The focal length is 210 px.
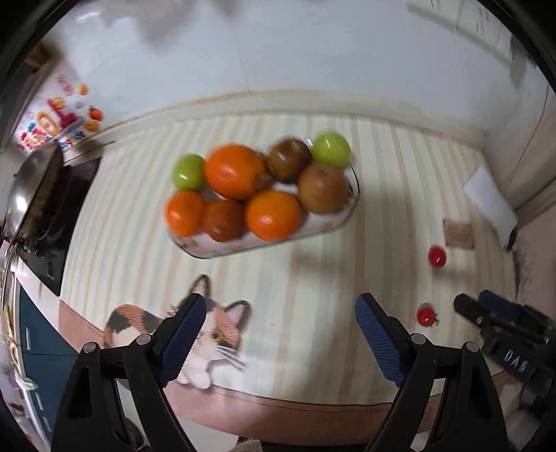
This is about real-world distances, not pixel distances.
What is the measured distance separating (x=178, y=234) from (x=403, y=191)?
342 mm

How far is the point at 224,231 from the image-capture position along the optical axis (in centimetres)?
24.3

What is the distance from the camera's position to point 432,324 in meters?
0.222

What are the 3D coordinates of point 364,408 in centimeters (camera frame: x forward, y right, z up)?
(19.4, 11.1, -22.6)

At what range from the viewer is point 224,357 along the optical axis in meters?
0.240

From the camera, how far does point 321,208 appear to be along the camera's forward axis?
248mm

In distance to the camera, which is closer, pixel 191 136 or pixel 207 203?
pixel 207 203

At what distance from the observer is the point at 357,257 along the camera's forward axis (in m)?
0.268

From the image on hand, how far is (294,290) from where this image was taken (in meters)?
0.263

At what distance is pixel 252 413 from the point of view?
0.207 meters

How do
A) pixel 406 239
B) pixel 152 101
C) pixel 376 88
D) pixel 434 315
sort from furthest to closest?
pixel 152 101 > pixel 376 88 > pixel 406 239 > pixel 434 315

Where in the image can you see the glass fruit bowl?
(327,228)

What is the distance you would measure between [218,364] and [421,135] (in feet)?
1.779

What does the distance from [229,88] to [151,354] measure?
436 millimetres

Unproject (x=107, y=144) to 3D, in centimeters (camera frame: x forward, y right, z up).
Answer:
(44.5, -52.2, 27.9)

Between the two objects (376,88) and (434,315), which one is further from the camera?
(376,88)

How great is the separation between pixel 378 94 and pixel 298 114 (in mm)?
166

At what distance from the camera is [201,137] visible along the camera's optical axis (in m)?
0.379
